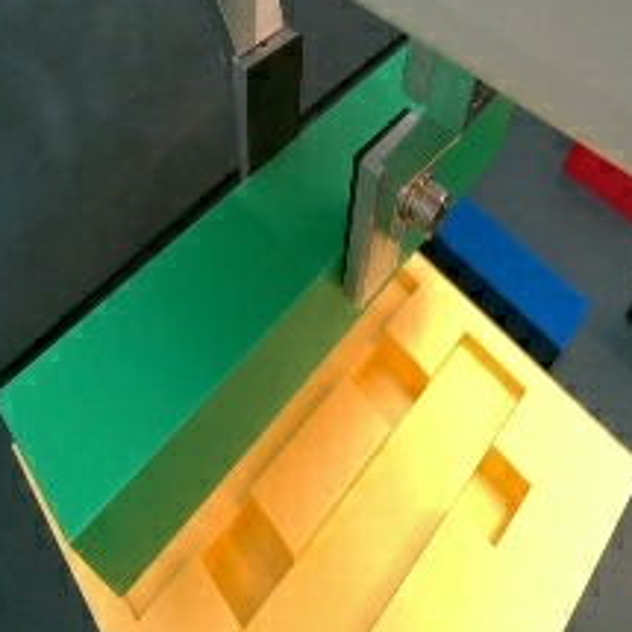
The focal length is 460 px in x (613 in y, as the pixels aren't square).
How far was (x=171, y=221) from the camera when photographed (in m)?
0.357

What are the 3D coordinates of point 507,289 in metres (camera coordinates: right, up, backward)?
(0.123, 0.013, -0.305)

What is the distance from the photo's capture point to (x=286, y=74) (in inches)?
5.28

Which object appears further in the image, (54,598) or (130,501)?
(54,598)

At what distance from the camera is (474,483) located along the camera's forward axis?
256 millimetres

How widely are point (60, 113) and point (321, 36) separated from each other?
0.230 metres

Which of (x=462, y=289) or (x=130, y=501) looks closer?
(x=130, y=501)

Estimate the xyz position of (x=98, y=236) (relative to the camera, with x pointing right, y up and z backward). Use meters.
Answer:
(-0.159, 0.044, -0.326)

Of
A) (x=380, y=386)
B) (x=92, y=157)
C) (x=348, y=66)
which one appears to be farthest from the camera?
(x=348, y=66)

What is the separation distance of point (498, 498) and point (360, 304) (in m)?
0.169

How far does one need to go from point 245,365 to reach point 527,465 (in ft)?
0.599

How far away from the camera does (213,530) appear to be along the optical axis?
0.227 m

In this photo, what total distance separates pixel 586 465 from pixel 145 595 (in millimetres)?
222

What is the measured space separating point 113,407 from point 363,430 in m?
0.159

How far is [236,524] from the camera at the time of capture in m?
0.242

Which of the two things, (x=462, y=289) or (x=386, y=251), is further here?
(x=462, y=289)

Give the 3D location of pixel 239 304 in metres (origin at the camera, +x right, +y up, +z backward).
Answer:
(-0.020, 0.002, -0.119)

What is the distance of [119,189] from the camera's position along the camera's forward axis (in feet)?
1.087

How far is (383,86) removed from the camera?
169 millimetres

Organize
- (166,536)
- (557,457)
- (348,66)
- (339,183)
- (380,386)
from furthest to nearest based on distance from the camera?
(348,66), (380,386), (557,457), (339,183), (166,536)

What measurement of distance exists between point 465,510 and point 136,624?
6.67 inches

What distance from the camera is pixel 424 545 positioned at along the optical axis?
229 mm

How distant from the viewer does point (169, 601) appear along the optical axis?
20.4cm
